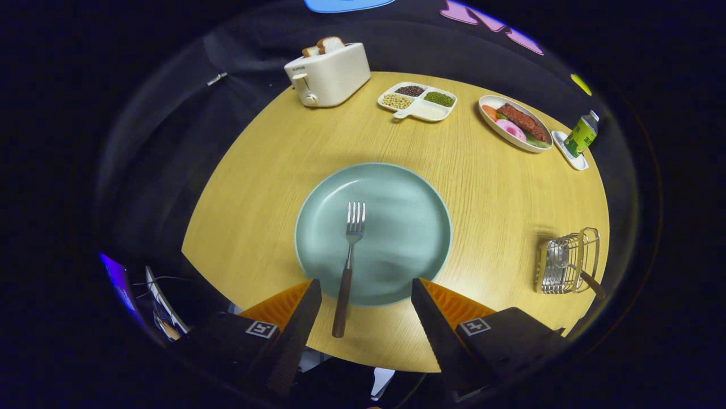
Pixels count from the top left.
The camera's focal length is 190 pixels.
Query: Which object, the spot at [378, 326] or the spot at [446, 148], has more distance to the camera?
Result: spot at [446, 148]
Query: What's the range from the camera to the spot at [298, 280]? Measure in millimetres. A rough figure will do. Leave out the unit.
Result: 235
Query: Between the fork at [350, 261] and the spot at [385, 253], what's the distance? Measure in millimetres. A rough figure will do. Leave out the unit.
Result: 47
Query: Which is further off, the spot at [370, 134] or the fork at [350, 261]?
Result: spot at [370, 134]
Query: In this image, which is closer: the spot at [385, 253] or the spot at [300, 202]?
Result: spot at [385, 253]
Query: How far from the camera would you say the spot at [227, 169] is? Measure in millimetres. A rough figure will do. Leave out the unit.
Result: 358
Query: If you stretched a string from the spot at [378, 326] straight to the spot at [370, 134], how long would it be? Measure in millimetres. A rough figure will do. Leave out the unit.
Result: 360
